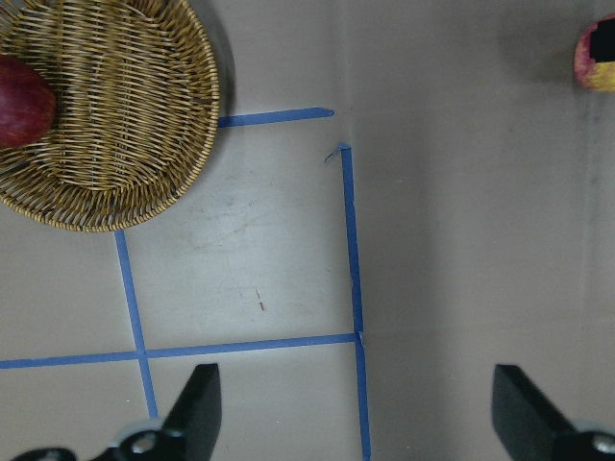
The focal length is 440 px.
Where along the depth axis is pixel column 200, row 114, counting from the camera? Report lengths in metres. Just the number.
Answer:
0.408
Check whether the distance from the camera to pixel column 295, row 321 is below 1 meter.
Answer:
Yes
In this picture, how far from the camera is pixel column 569, row 206? Report lengths in metres. Just the number.
Answer:
0.450
Pixel column 79, row 360 is how far from the camera? Report lengths in metres. Just the number.
Answer:
0.487
If you stretched a string from pixel column 288, row 97 straight to pixel column 79, row 360, how long would it be? Report lengths in metres. Just the number.
Answer:
0.363
Depth to pixel column 288, row 97, please. Report lengths in metres. Just the number.
Answer:
0.426
Report the depth value at pixel column 561, row 294. Report lengths in metres. Just the number.
Answer:
0.470
